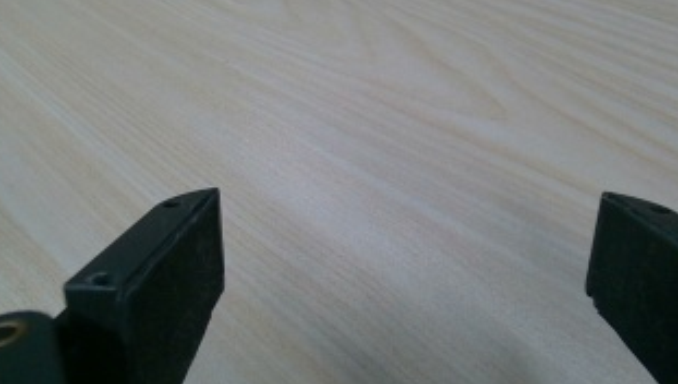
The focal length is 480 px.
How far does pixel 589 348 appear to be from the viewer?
12.2 cm

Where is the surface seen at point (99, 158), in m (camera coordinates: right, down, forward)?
(-0.086, -0.012, 0.173)

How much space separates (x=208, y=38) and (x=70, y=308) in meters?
0.161

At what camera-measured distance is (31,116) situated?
0.187 m

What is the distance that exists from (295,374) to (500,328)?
0.184ft

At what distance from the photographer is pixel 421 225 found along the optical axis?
0.146 meters

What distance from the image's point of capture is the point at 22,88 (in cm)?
19.6

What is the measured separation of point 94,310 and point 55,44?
190 millimetres

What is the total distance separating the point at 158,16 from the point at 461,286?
6.90 inches

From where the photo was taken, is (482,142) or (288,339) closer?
(288,339)

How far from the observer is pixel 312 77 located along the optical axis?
18.4 centimetres

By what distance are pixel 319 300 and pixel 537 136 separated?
0.301 ft

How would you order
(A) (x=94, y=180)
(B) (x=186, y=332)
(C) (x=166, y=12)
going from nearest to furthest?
(B) (x=186, y=332), (A) (x=94, y=180), (C) (x=166, y=12)

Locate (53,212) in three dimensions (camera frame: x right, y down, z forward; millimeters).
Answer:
(-95, 7, 162)

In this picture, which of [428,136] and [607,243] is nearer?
[607,243]

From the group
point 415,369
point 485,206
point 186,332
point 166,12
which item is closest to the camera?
point 186,332

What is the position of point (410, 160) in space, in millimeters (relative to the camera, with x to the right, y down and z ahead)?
(24, -11, 159)

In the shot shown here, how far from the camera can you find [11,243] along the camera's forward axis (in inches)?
6.18

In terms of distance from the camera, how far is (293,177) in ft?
0.525

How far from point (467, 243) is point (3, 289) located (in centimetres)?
14.2

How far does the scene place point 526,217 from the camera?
14.4 centimetres

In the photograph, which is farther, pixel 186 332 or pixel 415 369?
pixel 415 369

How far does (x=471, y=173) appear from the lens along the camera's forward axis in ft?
0.505
